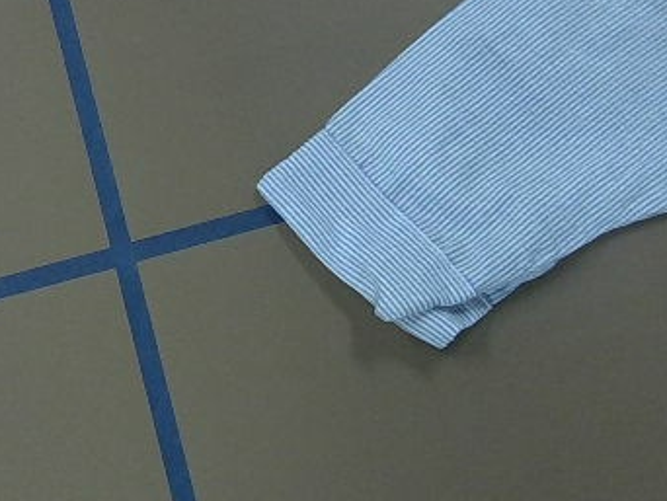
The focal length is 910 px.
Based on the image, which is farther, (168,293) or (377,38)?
(377,38)

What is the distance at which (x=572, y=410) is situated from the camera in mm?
420

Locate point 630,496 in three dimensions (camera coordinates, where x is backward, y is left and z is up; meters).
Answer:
(-0.415, -0.129, -0.108)

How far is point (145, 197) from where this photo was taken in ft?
1.393

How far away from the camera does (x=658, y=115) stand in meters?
0.447

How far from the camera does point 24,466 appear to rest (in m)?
0.396

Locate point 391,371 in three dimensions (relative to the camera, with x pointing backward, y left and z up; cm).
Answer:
(-41.8, -2.6, -5.5)

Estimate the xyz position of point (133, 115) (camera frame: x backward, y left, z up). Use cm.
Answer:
(-43.2, 9.7, 6.5)

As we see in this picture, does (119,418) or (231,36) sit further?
(231,36)

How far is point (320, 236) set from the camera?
422 mm

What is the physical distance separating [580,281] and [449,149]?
8.6cm

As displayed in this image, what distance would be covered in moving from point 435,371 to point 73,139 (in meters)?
0.203

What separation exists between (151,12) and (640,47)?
238 millimetres

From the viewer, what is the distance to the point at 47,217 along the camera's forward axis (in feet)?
1.374

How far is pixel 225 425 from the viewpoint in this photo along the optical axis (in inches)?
16.02

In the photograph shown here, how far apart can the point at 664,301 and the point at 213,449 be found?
21.7 centimetres

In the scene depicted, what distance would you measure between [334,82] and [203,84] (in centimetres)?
6.4

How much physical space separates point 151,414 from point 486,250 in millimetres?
170

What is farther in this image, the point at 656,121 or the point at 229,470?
the point at 656,121

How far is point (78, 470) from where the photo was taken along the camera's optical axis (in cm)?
39.8

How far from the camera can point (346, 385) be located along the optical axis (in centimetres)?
41.5
